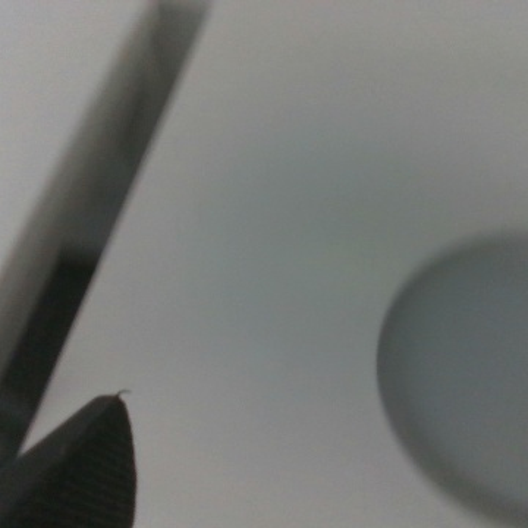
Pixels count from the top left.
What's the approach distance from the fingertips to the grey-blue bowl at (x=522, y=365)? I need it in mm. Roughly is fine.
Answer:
About 228 millimetres.
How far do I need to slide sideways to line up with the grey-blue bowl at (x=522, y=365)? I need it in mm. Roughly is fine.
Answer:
My estimate is 113 millimetres right.
